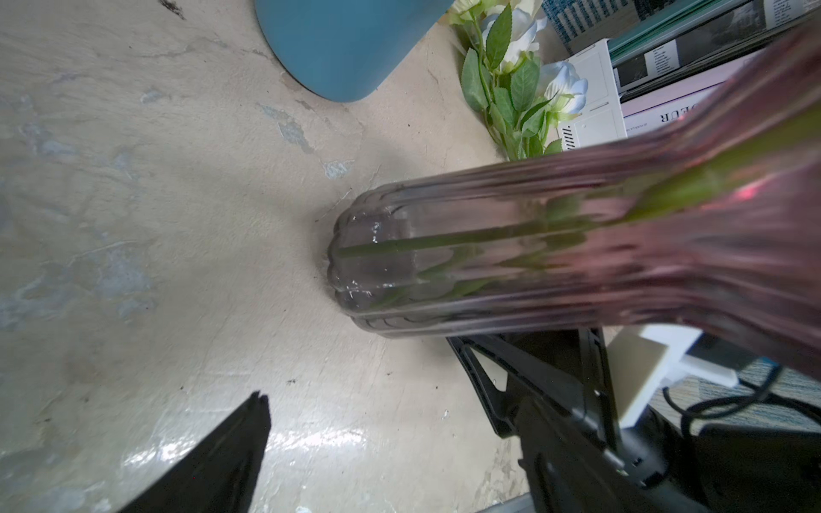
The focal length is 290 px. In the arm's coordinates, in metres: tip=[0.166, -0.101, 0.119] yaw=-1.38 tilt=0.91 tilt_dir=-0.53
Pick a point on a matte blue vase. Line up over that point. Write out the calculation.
Matte blue vase: at (338, 43)
Going straight down, the gripper lands at: (283, 361)
Error right in the picture ≈ 0.001 m
Error up in the picture ≈ 0.169 m
Picture right, in the arm's axes = (cos(yaw), sin(yaw)) = (cos(-1.38), sin(-1.38)) = (0.190, -0.982)
Picture up, in the arm's axes = (-sin(yaw), cos(yaw)) = (0.982, 0.190)
Move = error right × picture right + error up × picture up = 0.001 × (0.190, -0.982) + 0.169 × (0.982, 0.190) = (0.166, 0.031) m
New position = tip + move = (0.166, -0.101) + (0.166, 0.031) = (0.332, -0.070) m
Distance to move = √(0.166² + 0.031²) = 0.169 m
Already lined up (within 0.02 m)? 0.169 ≥ 0.02, so no
